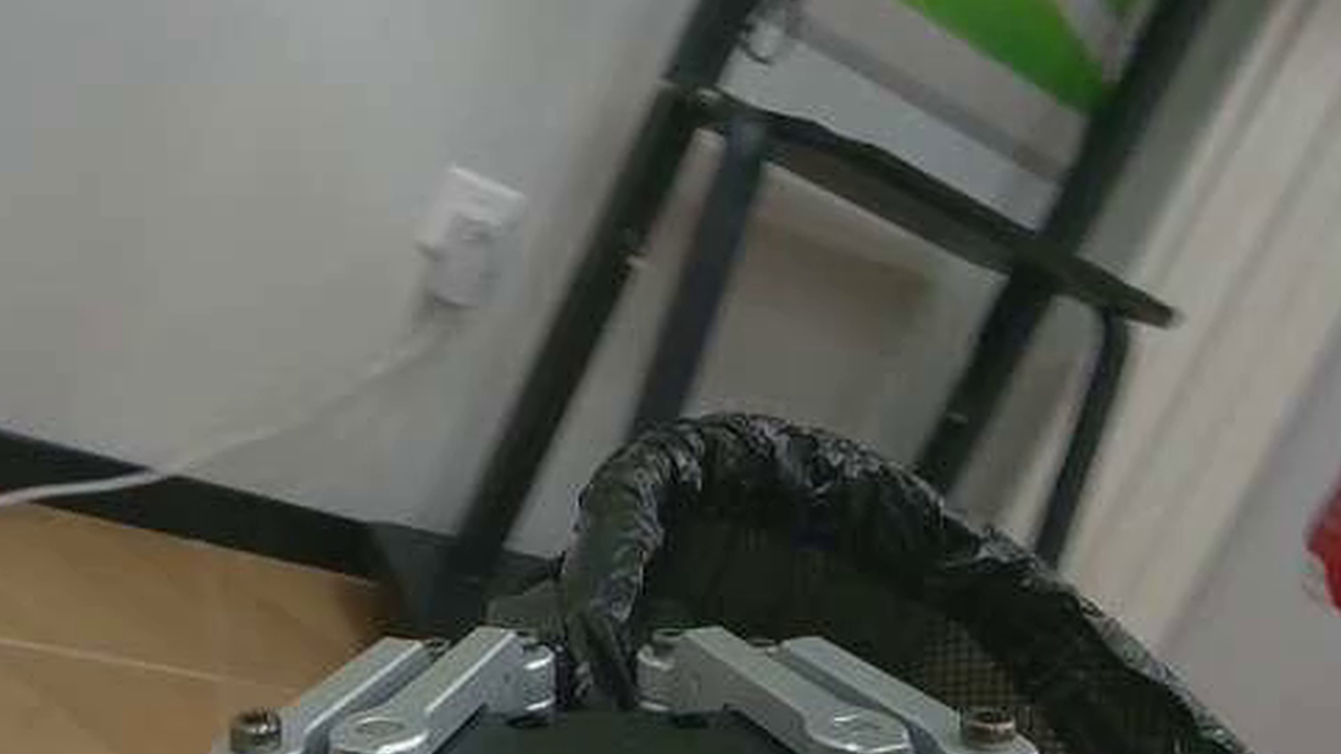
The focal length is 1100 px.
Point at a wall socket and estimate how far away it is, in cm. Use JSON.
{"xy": [471, 218], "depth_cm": 105.2}
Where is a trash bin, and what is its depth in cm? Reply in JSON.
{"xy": [941, 616], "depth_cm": 27.9}
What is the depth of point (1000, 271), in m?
1.204
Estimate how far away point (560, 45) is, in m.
1.038
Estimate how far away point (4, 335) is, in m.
0.950
